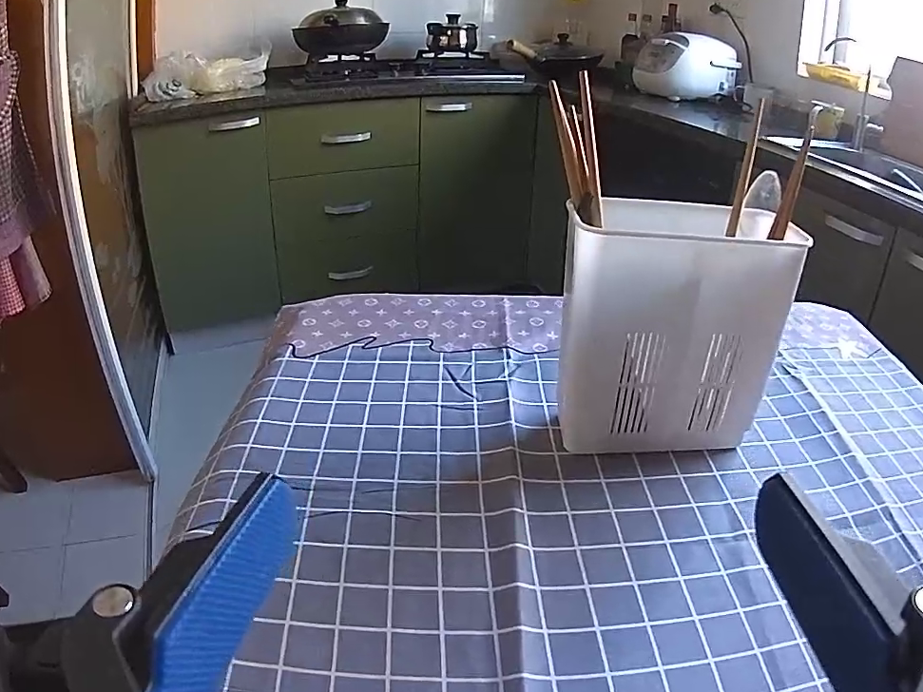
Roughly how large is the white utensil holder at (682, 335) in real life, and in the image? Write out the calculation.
True size ≈ 16.4 cm
Edge pixels: (674, 450), (692, 204)
Size in the image = √((692 − 674)² + (450 − 204)²) = 247 px
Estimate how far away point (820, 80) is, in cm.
144.8
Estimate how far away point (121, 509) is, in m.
1.102
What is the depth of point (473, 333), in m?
0.517
